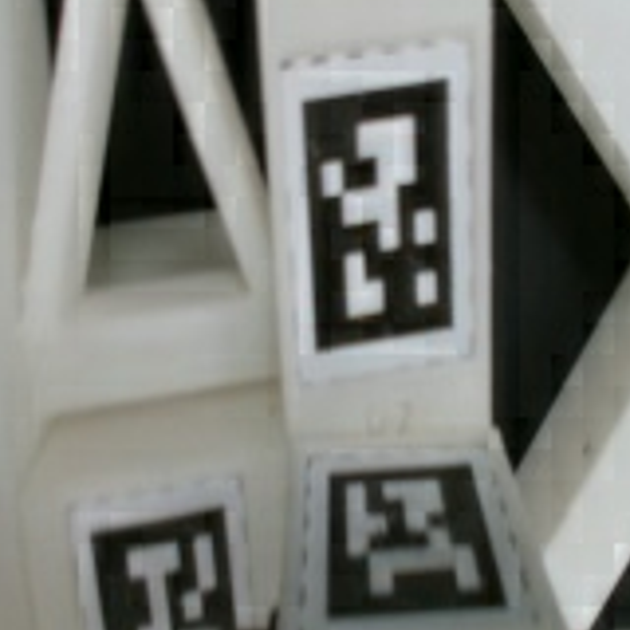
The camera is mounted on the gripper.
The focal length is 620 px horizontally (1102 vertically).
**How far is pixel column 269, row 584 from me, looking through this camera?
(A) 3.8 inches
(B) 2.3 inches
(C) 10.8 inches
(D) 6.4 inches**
A

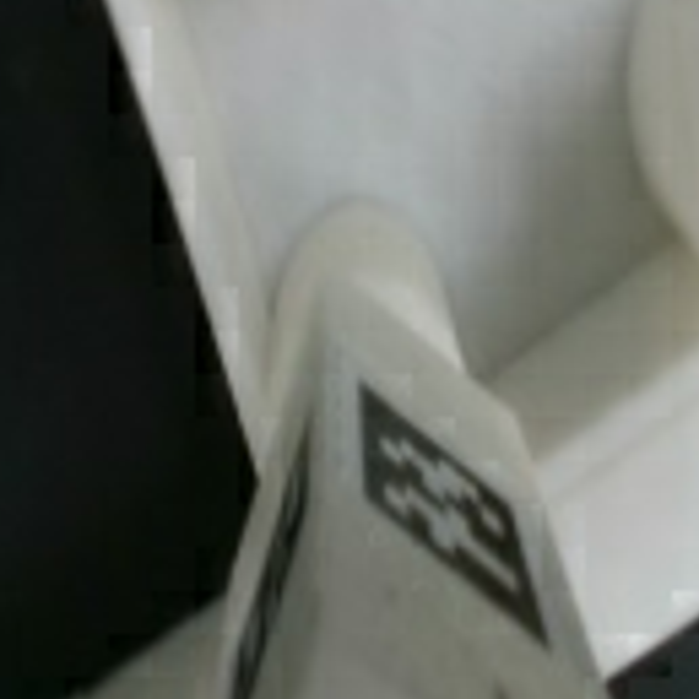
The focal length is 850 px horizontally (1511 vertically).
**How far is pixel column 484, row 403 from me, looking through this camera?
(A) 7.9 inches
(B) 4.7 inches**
B

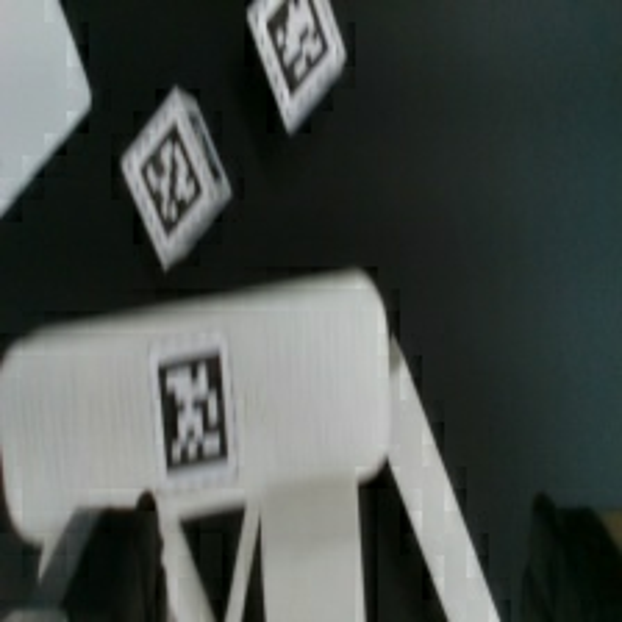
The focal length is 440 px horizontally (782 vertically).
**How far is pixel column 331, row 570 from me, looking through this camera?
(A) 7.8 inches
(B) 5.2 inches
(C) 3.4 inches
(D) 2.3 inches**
B

